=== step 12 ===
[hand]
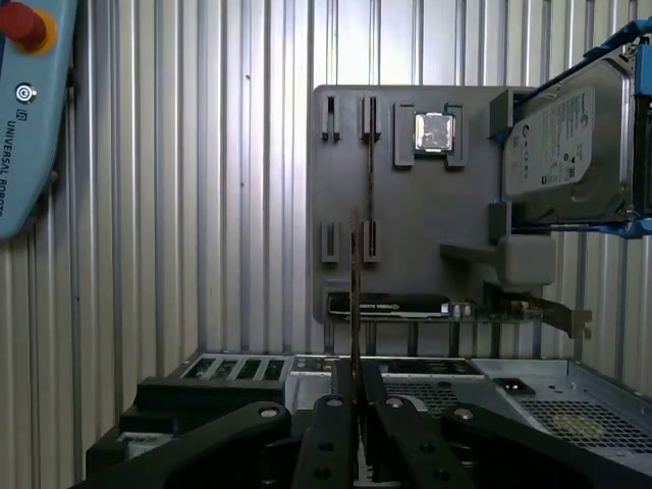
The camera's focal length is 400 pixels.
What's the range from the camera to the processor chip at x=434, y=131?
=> 350 millimeters
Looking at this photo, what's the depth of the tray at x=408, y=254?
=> 367 millimeters
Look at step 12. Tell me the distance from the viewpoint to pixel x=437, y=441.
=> 88 millimeters
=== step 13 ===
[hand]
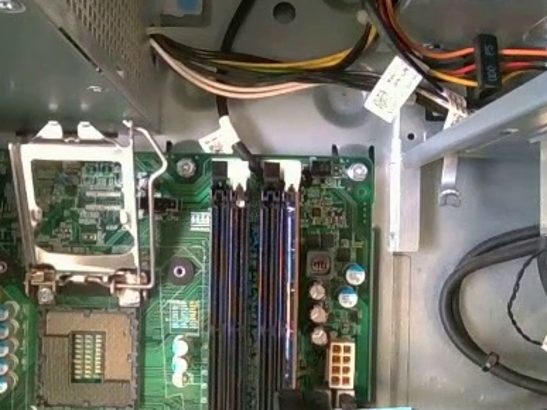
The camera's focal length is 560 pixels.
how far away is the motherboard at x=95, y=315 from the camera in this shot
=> 228 millimeters
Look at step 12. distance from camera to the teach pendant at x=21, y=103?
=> 325 millimeters
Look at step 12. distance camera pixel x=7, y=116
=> 325 millimeters
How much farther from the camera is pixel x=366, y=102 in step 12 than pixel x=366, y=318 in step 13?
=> 116 millimeters
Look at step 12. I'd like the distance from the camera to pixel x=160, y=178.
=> 365 millimeters
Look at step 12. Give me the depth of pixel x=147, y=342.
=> 371 millimeters
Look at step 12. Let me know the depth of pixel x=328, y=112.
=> 353 millimeters
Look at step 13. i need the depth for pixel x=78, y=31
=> 134 millimeters
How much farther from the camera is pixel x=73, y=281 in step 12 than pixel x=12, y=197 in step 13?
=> 137 millimeters
